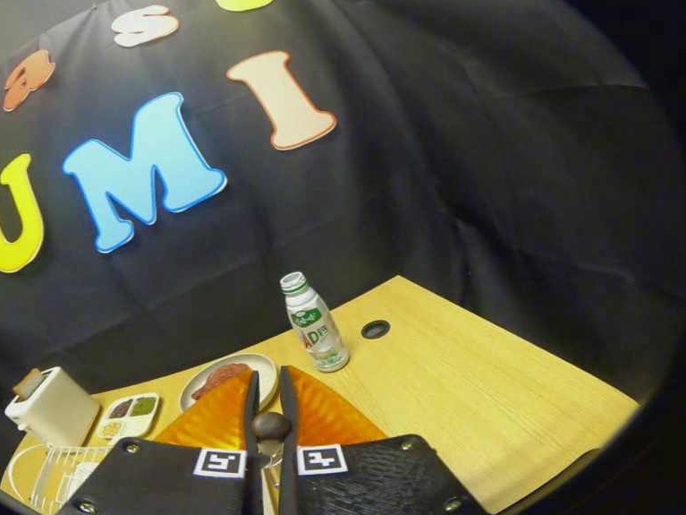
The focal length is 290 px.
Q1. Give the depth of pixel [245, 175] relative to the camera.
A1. About 0.57 m

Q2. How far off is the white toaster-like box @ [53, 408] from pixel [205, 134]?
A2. About 0.75 m

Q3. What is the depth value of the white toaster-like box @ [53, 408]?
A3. About 0.27 m

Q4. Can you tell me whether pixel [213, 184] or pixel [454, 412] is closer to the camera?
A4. Pixel [454, 412]

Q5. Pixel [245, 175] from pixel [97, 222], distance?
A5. About 0.36 m

